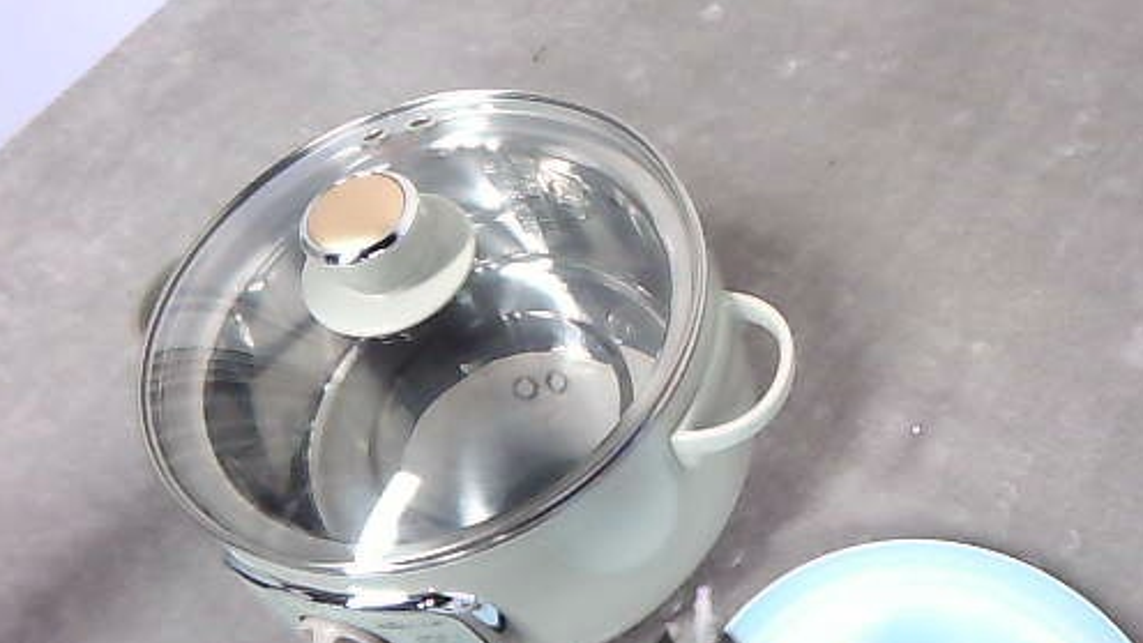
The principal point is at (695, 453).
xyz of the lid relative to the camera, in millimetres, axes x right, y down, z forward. [-97, -53, 392]
